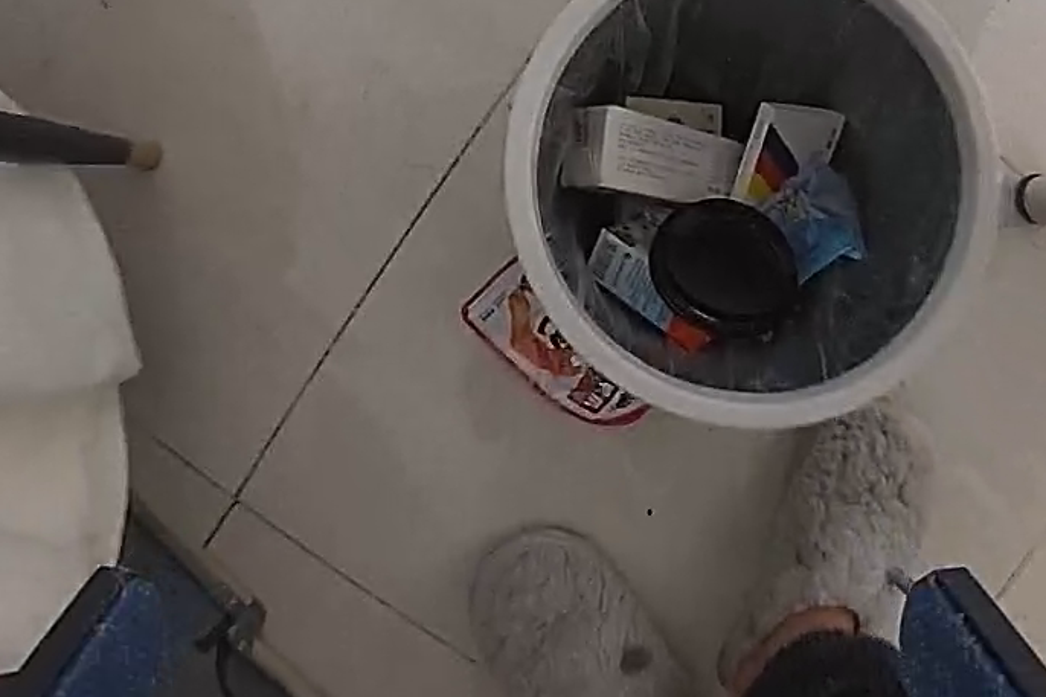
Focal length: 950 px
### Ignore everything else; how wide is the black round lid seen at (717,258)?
3.5 inches

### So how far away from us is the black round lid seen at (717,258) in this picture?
21.0 inches

